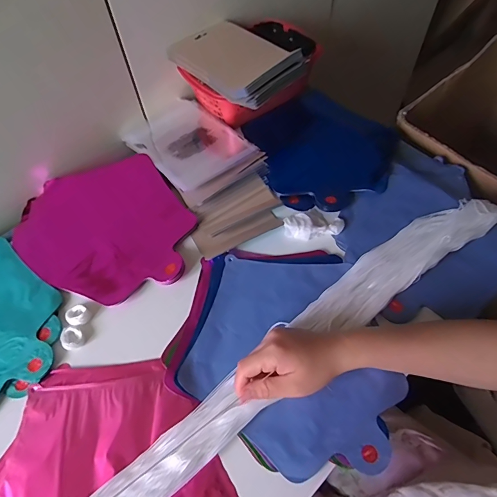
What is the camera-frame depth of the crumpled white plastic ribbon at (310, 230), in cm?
49.9
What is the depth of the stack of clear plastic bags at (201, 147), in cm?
58.1
